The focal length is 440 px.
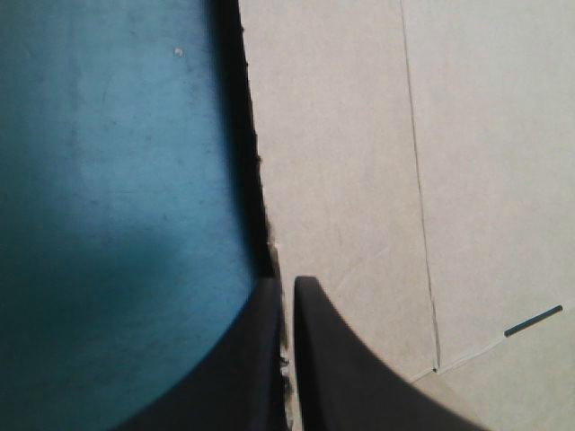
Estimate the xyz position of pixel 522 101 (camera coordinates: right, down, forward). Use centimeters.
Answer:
(15.3, -5.9, 28.8)

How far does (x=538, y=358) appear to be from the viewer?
0.29m

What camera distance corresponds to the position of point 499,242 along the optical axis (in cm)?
27.5

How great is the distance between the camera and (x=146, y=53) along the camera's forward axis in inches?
6.83

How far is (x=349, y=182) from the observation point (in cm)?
22.1

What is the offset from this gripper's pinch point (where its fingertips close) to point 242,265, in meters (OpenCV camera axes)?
(-0.020, 0.000, 0.072)

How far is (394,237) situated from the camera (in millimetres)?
234

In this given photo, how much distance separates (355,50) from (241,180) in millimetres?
91

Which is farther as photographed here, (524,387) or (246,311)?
(524,387)

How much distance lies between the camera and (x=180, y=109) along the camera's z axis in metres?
0.18

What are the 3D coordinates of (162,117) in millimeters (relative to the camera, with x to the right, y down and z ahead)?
(-48, -30, 176)

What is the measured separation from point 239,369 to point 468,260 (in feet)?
0.72

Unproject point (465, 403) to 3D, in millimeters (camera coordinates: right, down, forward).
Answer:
(105, 121, 258)

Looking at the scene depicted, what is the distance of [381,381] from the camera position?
7.1cm

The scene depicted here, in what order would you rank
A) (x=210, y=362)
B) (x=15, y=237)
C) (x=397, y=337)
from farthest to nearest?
(x=397, y=337)
(x=15, y=237)
(x=210, y=362)

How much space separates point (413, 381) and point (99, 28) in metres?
0.22

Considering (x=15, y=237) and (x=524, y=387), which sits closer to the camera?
(x=15, y=237)

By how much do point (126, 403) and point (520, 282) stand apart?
0.789 ft

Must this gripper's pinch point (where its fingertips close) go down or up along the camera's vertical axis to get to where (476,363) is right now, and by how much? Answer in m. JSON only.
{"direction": "down", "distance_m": 0.068}

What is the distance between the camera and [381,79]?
231 millimetres

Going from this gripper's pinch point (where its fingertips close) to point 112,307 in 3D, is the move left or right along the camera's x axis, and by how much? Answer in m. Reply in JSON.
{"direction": "left", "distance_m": 0.065}

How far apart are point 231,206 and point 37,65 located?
0.286ft

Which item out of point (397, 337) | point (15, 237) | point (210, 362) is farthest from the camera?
point (397, 337)

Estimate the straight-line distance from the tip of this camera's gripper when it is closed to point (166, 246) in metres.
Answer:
0.07

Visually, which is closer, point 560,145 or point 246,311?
point 246,311

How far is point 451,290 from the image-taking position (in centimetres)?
25.4

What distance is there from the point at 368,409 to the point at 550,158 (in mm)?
297
